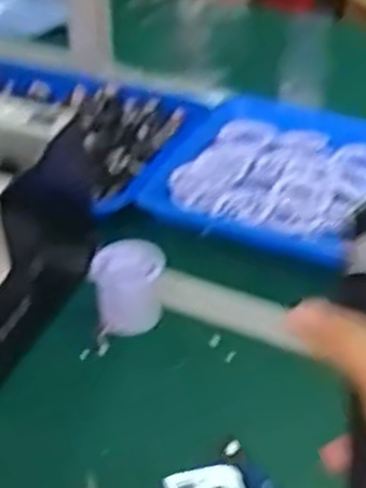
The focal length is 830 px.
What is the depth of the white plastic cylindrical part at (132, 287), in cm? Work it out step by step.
Edge pixels: (127, 239), (127, 336)
Actual size: about 8.0 cm
Size in the image = 336 - 239 = 97 px
Depth = focal length * actual size / size in the image = 830 * 8.0 / 97 = 68.5 cm
